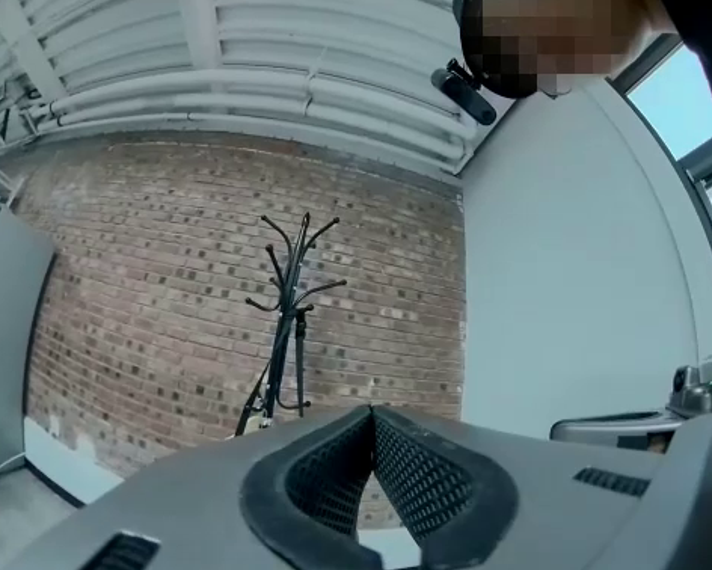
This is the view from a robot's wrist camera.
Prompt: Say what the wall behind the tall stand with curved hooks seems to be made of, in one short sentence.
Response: It seems to be made of bricks.

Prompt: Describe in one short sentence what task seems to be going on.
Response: No clear task is visible, though someone may be handling or setting up the gripper, which holds nothing.

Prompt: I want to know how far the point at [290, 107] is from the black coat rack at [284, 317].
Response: about 1.21 m

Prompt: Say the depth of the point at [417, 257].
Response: about 1.30 m

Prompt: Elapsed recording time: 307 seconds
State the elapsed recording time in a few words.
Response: 307 seconds

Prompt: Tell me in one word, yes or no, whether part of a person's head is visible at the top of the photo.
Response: Yes

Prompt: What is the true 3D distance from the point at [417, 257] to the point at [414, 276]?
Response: about 0.13 m

